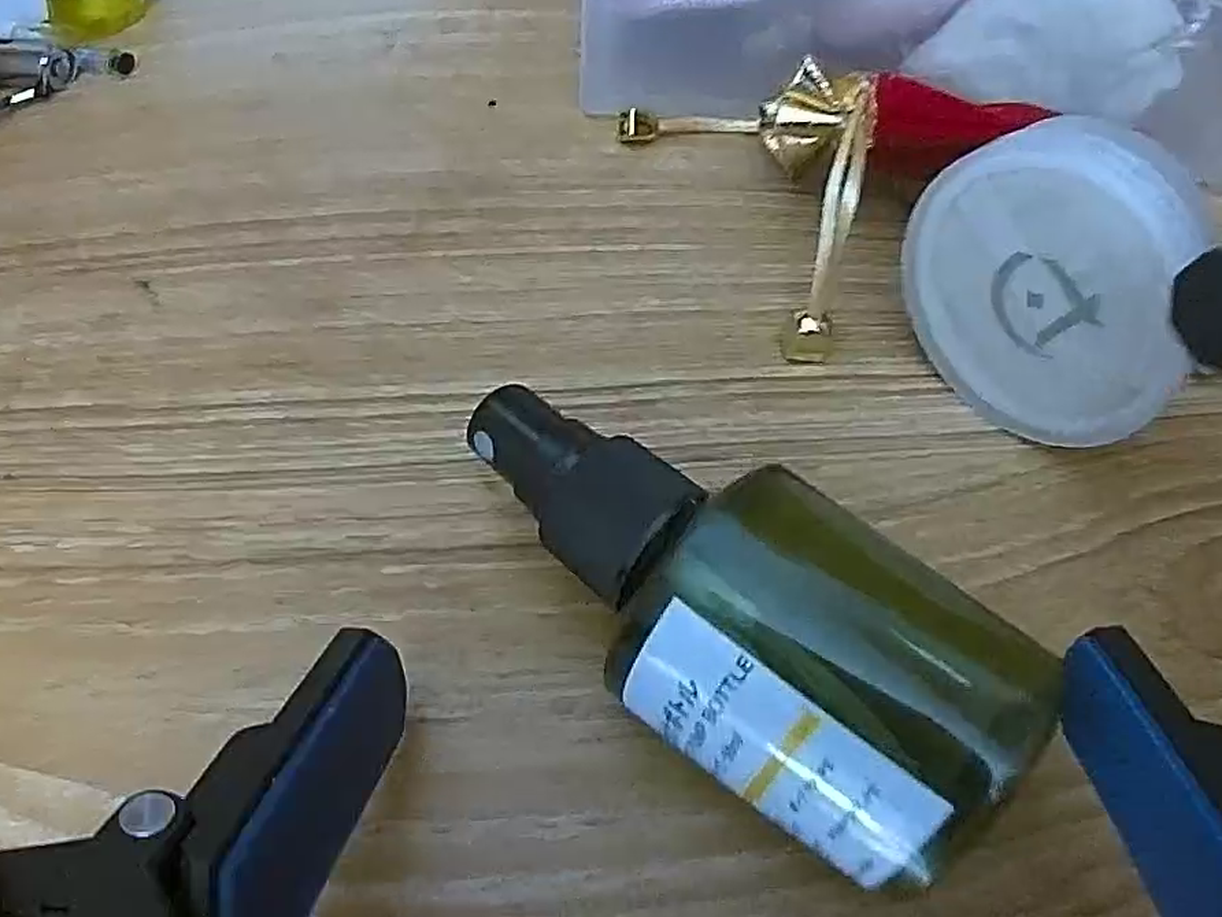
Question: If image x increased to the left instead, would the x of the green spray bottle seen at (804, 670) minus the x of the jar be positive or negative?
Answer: Positive

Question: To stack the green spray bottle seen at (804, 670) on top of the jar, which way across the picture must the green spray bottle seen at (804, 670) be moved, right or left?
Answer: Right

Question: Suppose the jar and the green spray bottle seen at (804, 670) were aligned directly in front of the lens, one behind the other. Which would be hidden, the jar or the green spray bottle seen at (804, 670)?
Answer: The jar

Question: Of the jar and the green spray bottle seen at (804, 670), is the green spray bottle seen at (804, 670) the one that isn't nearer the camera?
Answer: No

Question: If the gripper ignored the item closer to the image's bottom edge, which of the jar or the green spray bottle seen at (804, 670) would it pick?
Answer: The jar

